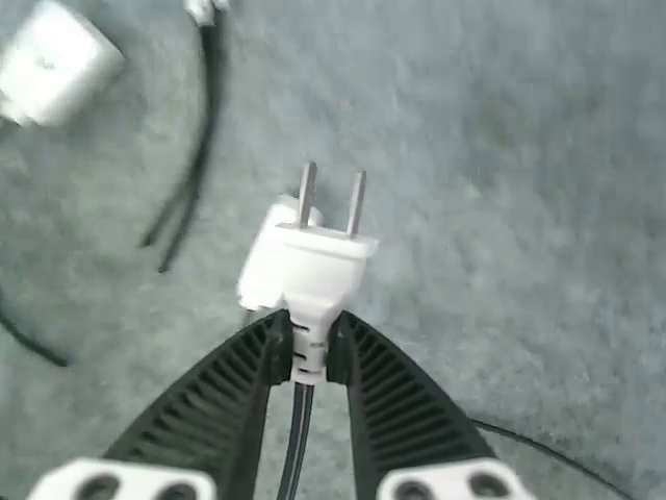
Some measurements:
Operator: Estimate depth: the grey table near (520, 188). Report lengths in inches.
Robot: I'd say 9.5 in.
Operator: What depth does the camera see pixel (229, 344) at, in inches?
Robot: I'd say 4.3 in.
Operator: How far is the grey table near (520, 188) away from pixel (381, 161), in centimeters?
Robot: 7.2 cm
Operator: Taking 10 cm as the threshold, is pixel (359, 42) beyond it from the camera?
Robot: Yes.
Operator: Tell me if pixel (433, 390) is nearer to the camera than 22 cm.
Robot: Yes.
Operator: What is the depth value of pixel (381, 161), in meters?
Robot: Close to 0.243 m.
